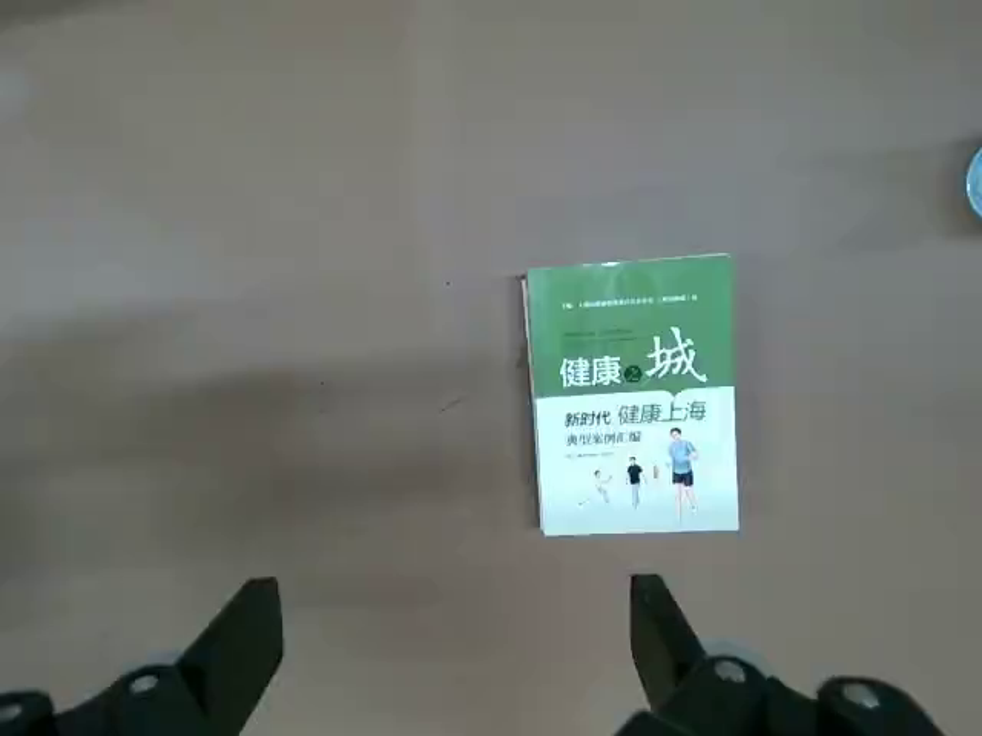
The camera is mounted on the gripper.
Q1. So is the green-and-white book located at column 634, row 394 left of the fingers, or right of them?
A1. right

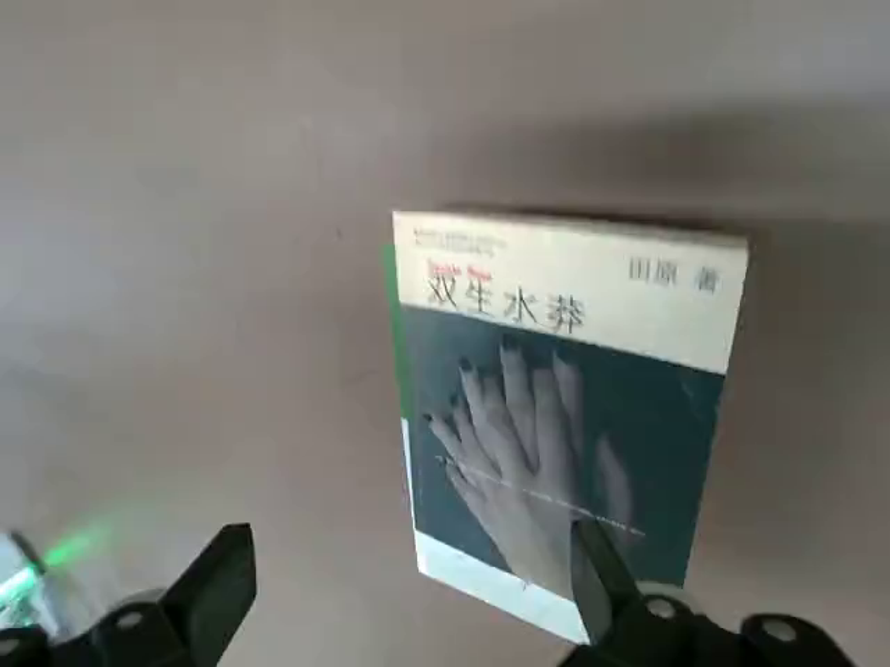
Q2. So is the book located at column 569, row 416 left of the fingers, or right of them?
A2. right

